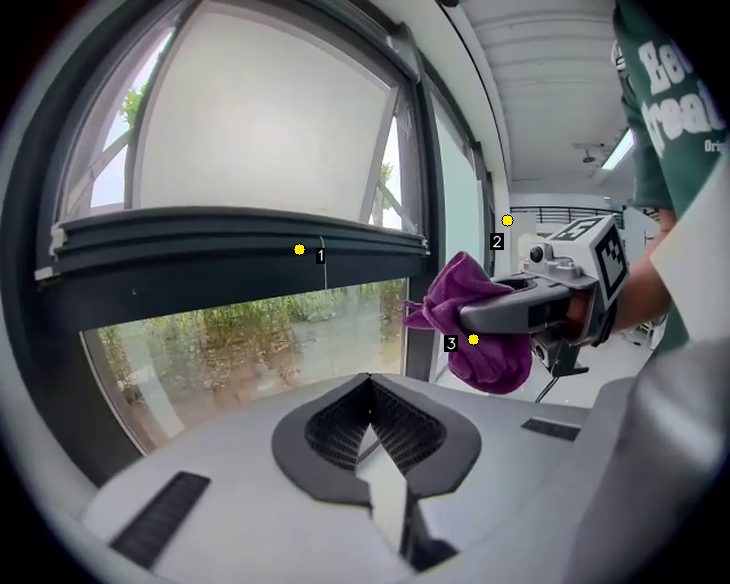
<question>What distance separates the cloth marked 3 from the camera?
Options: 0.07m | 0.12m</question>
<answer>0.12m</answer>
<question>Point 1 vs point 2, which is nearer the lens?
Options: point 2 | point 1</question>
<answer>point 1</answer>
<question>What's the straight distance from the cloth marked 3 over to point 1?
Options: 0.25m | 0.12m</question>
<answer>0.25m</answer>
